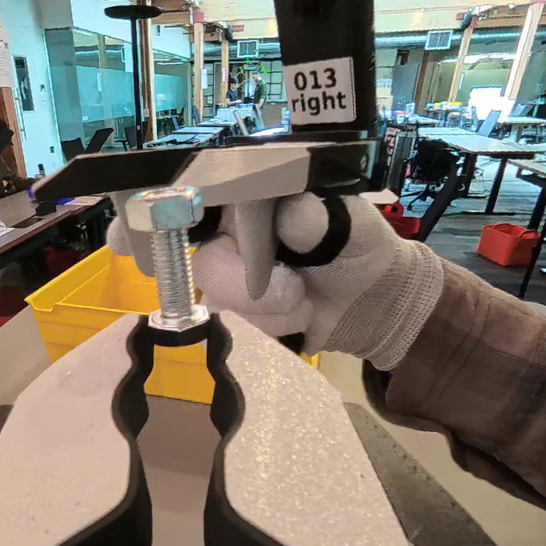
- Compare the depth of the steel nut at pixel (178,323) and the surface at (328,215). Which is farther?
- the surface at (328,215)
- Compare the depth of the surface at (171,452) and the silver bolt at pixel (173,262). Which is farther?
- the surface at (171,452)
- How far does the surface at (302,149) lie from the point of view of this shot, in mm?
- 182 mm
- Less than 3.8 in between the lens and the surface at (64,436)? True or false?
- true
